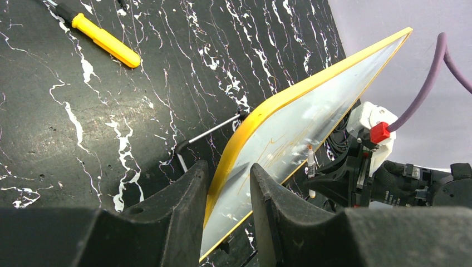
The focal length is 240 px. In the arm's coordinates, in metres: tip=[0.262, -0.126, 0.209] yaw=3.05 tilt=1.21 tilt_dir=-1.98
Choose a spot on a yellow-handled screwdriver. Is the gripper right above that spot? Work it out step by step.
Yellow-handled screwdriver: pixel (103, 39)
Spot straight below the gripper: (227, 164)
Gap right in the picture ≈ -0.049 m
Gap up in the picture ≈ 0.160 m
Picture right, in the arm's axes = (cos(yaw), sin(yaw)) = (cos(3.05), sin(3.05)) = (-0.996, 0.091)
Picture up, in the arm's axes = (-sin(yaw), cos(yaw)) = (-0.091, -0.996)
Move = gap right · picture right + gap up · picture up = -0.049 · (-0.996, 0.091) + 0.160 · (-0.091, -0.996) = (0.034, -0.164) m
New position = tip + move = (0.262, -0.126) + (0.034, -0.164) = (0.296, -0.290) m
Length of the move = √(0.034² + (-0.164)²) = 0.167 m
Lined up (within 0.02 m)? 0.167 ≥ 0.02, so no
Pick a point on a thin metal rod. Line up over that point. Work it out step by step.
Thin metal rod: pixel (217, 127)
Spot straight below the gripper: (227, 164)
Gap right in the picture ≈ 0.130 m, after correcting for the viewing angle (in raw pixels, the point is left of the landing spot)
Gap up in the picture ≈ 0.081 m
Picture right, in the arm's axes = (cos(yaw), sin(yaw)) = (cos(3.05), sin(3.05)) = (-0.996, 0.091)
Picture up, in the arm's axes = (-sin(yaw), cos(yaw)) = (-0.091, -0.996)
Move = gap right · picture right + gap up · picture up = 0.130 · (-0.996, 0.091) + 0.081 · (-0.091, -0.996) = (-0.137, -0.069) m
New position = tip + move = (0.262, -0.126) + (-0.137, -0.069) = (0.125, -0.195) m
Length of the move = √((-0.137)² + (-0.069)²) = 0.153 m
Lined up before moving (within 0.02 m)? 0.153 ≥ 0.02, so no
